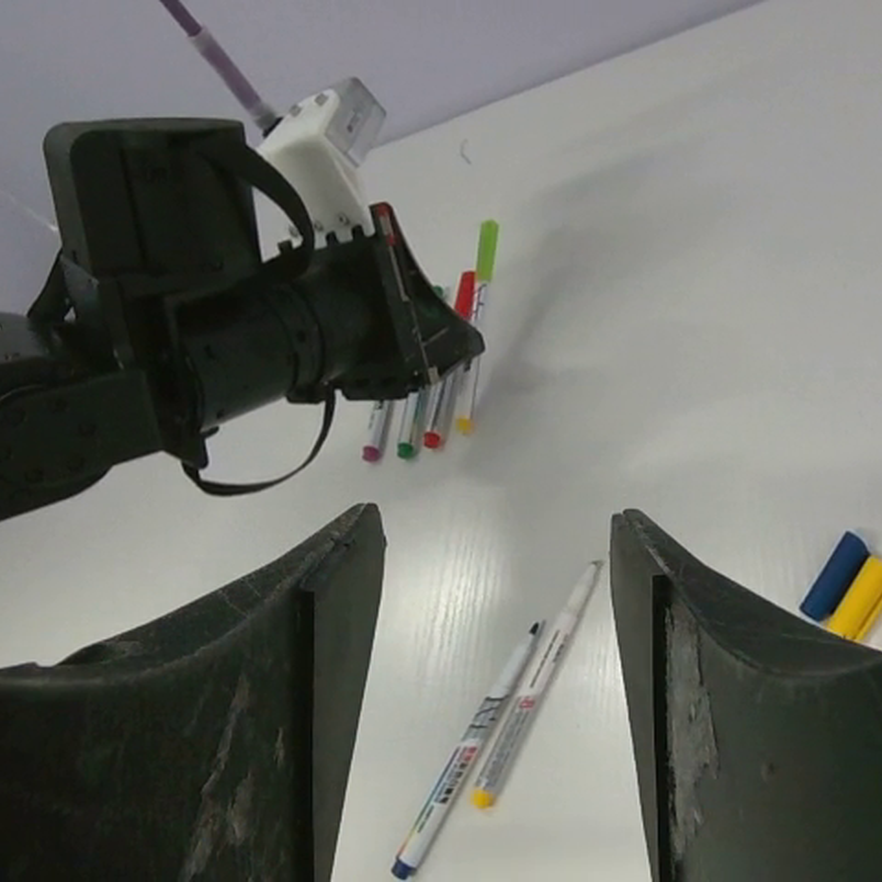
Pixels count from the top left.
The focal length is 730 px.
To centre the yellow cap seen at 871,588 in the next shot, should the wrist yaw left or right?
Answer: Right
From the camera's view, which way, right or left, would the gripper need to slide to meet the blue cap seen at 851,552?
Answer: Right
